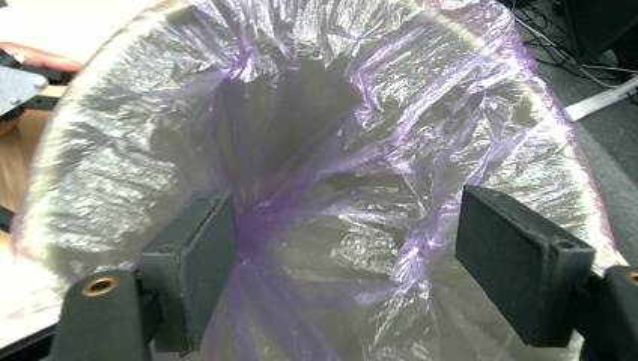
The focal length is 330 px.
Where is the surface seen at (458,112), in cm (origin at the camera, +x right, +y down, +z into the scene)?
(7.3, -3.6, 17.1)

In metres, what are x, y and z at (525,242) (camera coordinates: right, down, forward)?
(0.045, 0.014, 0.071)

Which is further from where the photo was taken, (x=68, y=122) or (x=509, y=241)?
(x=68, y=122)

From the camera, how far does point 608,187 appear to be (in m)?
1.324

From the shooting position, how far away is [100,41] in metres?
0.351

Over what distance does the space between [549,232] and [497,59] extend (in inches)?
5.15

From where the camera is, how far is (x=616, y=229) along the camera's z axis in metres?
1.247

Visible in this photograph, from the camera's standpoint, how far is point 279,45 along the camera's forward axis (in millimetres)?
166

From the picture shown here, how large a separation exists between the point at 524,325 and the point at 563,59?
2.003 m

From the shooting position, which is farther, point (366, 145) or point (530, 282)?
point (366, 145)

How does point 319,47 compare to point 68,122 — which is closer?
point 68,122

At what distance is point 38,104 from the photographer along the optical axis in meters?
0.252

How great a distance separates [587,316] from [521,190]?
10.0cm

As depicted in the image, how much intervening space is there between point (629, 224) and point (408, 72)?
1.615m

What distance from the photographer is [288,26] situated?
0.166 m

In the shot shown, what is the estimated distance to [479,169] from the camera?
0.161 m

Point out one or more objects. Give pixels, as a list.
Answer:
- thin purple-tinted bag [324, 151]

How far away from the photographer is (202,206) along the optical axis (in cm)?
8.5
